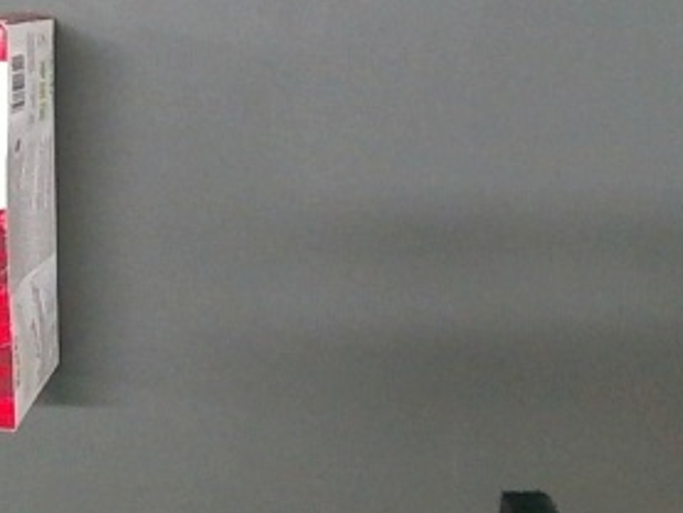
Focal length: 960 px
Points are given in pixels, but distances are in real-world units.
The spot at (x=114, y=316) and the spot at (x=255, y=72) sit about 16 cm from each other.
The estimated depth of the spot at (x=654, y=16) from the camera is 52 cm.
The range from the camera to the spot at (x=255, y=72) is 52 cm.
